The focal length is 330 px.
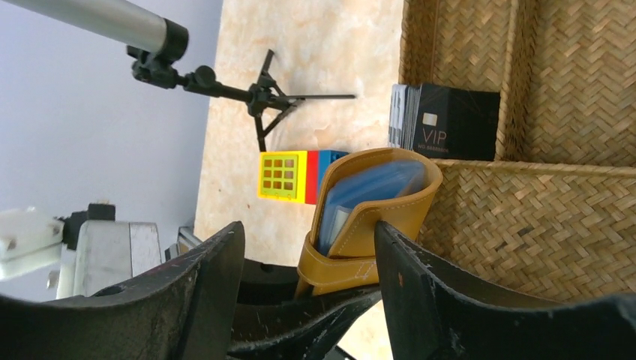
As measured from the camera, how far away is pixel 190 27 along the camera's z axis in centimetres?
62.0

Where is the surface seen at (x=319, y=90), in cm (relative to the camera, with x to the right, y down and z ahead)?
(0.1, -12.0, 42.4)

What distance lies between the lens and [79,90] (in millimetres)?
523

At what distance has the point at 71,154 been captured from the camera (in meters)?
0.535

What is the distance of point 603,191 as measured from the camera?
0.223 meters

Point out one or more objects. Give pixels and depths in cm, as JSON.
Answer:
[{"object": "silver tube", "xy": [97, 19], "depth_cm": 23.6}, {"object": "pale marbled table", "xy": [300, 45], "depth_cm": 45.1}, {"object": "small black tripod", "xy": [262, 94], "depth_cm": 39.8}, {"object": "woven tray", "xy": [570, 90], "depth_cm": 23.8}, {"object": "card holder", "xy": [341, 262], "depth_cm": 16.5}]

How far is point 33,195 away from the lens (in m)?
0.512

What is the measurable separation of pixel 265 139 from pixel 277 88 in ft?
0.287

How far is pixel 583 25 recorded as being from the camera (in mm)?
233

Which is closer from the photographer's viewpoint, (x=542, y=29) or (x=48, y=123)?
(x=542, y=29)

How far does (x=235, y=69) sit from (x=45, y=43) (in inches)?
11.00

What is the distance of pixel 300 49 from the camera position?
1.478 ft

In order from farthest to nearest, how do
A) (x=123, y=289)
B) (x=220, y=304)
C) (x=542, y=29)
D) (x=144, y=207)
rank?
(x=144, y=207)
(x=542, y=29)
(x=220, y=304)
(x=123, y=289)

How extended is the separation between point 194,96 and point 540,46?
58.7 cm

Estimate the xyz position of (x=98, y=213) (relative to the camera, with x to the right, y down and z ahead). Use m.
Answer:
(-0.079, 0.011, 0.115)

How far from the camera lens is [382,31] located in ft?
1.167

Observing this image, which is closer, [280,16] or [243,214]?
[280,16]

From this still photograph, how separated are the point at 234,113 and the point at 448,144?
1.351ft
